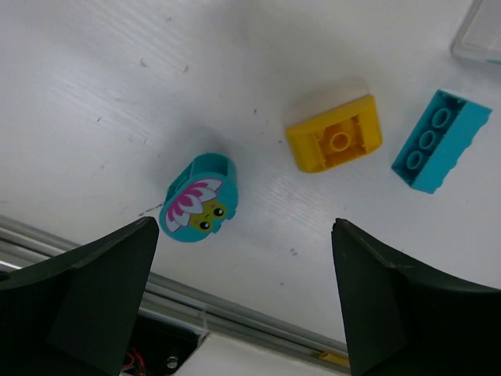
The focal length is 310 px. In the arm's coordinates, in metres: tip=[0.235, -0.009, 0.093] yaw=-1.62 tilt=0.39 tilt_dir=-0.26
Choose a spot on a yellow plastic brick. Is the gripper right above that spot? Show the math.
Yellow plastic brick: at (343, 133)
Spot straight below the gripper: (233, 163)
Offset right in the picture ≈ 0.071 m
Offset up in the picture ≈ 0.025 m
Picture right, in the arm's axes = (cos(yaw), sin(yaw)) = (cos(-1.62), sin(-1.62)) = (-0.049, -0.999)
Picture up, in the arm's axes = (-sin(yaw), cos(yaw)) = (0.999, -0.049)
Move = offset right × picture right + offset up × picture up = 0.071 × (-0.049, -0.999) + 0.025 × (0.999, -0.049) = (0.021, -0.072) m
Target = tip + move = (0.235, -0.009) + (0.021, -0.072) = (0.256, -0.081) m
Length of the move = √(0.021² + (-0.072)²) = 0.075 m
Lined up (within 0.02 m)? 0.075 ≥ 0.02, so no
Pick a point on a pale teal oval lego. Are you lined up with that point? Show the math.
Pale teal oval lego: at (207, 182)
Spot straight below the gripper: (233, 163)
Offset right in the picture ≈ -0.017 m
Offset up in the picture ≈ -0.004 m
Picture right, in the arm's axes = (cos(yaw), sin(yaw)) = (cos(-1.62), sin(-1.62)) = (-0.049, -0.999)
Picture up, in the arm's axes = (-sin(yaw), cos(yaw)) = (0.999, -0.049)
Move = offset right × picture right + offset up × picture up = -0.017 × (-0.049, -0.999) + (-0.004) × (0.999, -0.049) = (-0.003, 0.017) m
Target = tip + move = (0.235, -0.009) + (-0.003, 0.017) = (0.232, 0.008) m
Length of the move = √((-0.003)² + 0.017²) = 0.017 m
Lined up (within 0.02 m)? 0.017 < 0.02, so yes
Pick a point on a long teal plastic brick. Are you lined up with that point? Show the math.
Long teal plastic brick: at (446, 129)
Spot straight below the gripper: (233, 163)
Offset right in the picture ≈ 0.135 m
Offset up in the picture ≈ 0.030 m
Picture right, in the arm's axes = (cos(yaw), sin(yaw)) = (cos(-1.62), sin(-1.62)) = (-0.049, -0.999)
Picture up, in the arm's axes = (-sin(yaw), cos(yaw)) = (0.999, -0.049)
Move = offset right × picture right + offset up × picture up = 0.135 × (-0.049, -0.999) + 0.030 × (0.999, -0.049) = (0.023, -0.136) m
Target = tip + move = (0.235, -0.009) + (0.023, -0.136) = (0.258, -0.145) m
Length of the move = √(0.023² + (-0.136)²) = 0.138 m
Lined up (within 0.02 m)? 0.138 ≥ 0.02, so no
